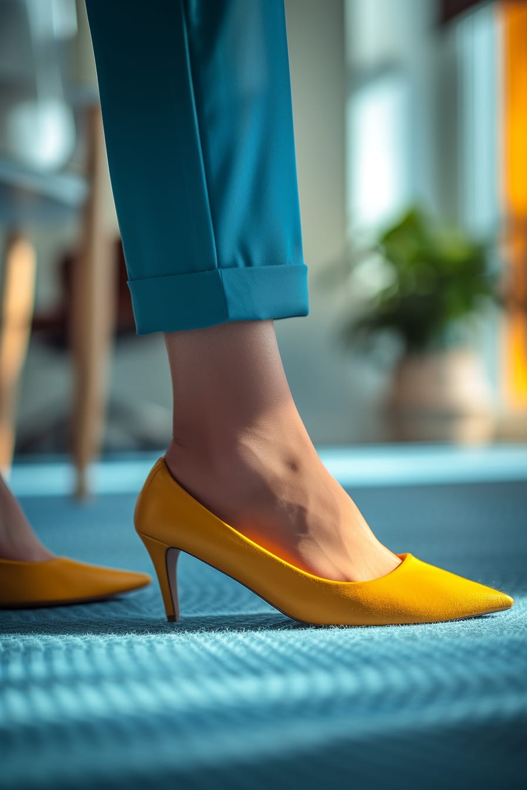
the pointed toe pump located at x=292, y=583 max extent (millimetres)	245
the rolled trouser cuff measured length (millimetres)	113
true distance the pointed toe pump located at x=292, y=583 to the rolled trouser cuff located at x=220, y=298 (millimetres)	187
